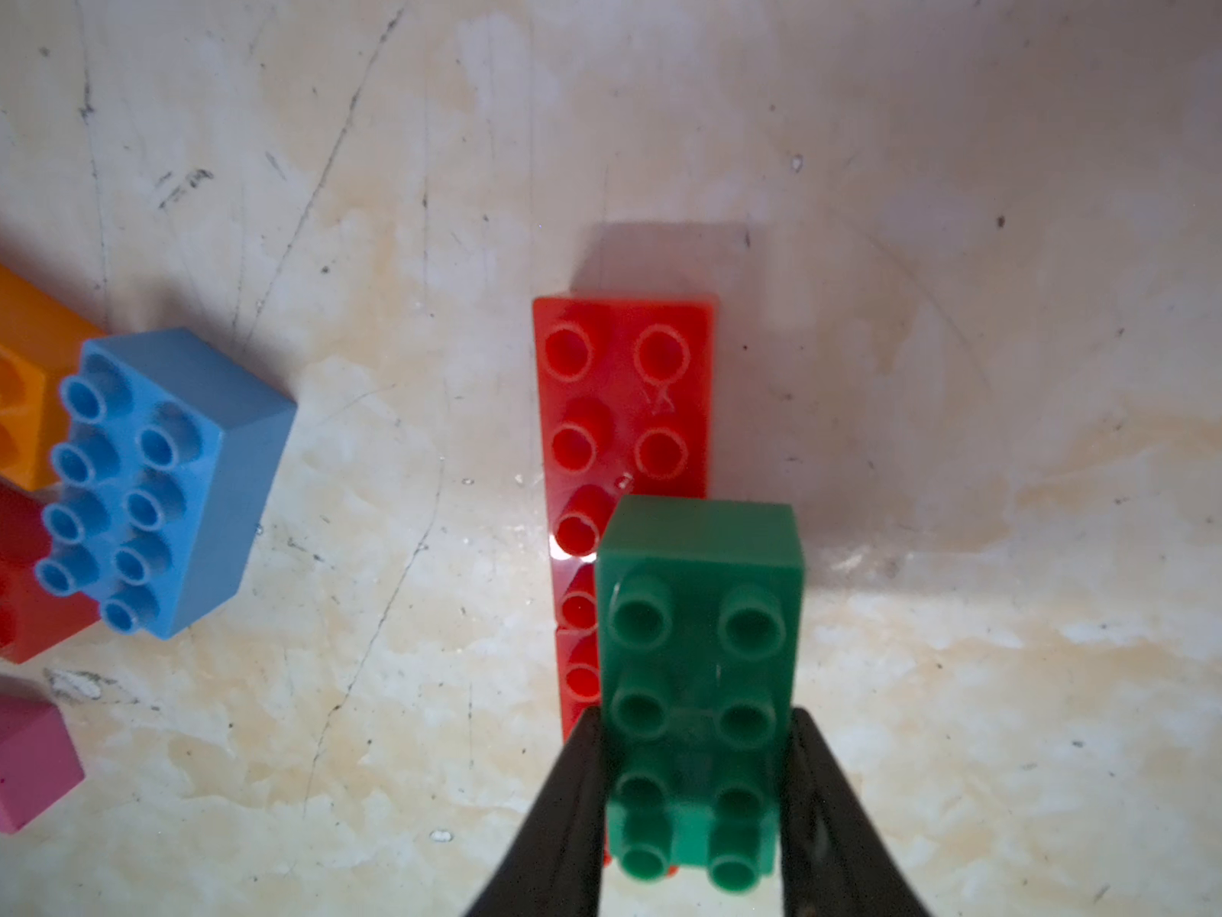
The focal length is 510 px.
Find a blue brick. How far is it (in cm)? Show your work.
Position in the image: (168, 456)
Opposite edges: (106, 621), (197, 338)
Apparent size = sqrt((197 - 106)^2 + (621 - 338)^2) = 297 px
Actual size ≈ 6.7 cm
Depth = focal length * actual size / apparent size = 510 * 6.7 / 297 = 11.5 cm
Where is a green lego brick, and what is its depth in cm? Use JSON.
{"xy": [697, 575], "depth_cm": 7.9}
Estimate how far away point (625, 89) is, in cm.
9.8
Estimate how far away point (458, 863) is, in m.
0.171
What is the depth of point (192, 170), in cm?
11.2
